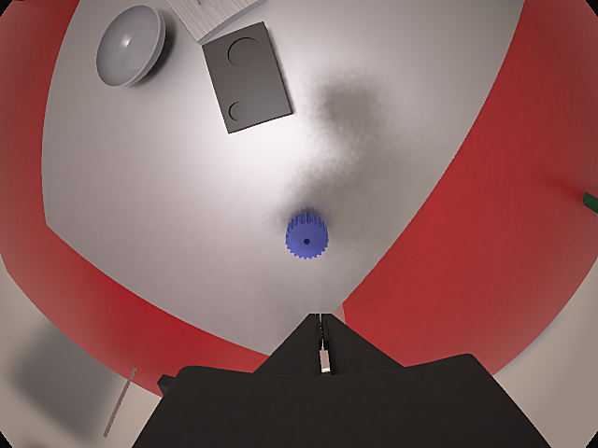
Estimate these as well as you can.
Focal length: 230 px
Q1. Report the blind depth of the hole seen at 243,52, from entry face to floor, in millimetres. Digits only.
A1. 3

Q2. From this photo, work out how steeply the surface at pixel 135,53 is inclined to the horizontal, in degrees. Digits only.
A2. 0

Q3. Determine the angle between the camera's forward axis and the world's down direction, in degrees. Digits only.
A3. 26

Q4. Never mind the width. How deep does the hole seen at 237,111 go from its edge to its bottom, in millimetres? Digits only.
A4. 4

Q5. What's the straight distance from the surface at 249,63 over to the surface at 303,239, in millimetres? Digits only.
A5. 160

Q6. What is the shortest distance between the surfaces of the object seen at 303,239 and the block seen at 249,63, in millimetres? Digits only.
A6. 92

